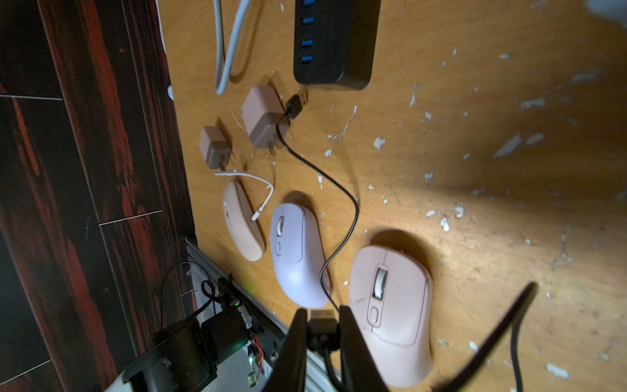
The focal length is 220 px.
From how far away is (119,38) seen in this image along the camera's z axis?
1.436ft

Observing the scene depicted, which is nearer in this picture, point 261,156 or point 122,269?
point 261,156

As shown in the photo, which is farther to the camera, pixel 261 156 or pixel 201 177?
pixel 201 177

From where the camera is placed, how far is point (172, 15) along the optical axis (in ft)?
1.21

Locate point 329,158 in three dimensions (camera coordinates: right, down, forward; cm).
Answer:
(1.1, -2.9, 19.5)

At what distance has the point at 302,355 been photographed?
70 mm

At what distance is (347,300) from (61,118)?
0.58 m

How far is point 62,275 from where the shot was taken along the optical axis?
43.2 centimetres

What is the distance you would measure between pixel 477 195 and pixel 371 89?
0.09 m

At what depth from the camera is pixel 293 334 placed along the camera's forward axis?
78 millimetres

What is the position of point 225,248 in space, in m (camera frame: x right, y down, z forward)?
(-0.171, 0.093, 0.406)

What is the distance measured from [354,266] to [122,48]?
23.65 inches

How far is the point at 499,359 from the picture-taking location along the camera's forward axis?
134 mm

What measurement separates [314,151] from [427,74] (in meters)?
0.10

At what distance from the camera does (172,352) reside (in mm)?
274

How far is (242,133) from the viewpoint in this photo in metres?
0.29

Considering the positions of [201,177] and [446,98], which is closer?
[446,98]
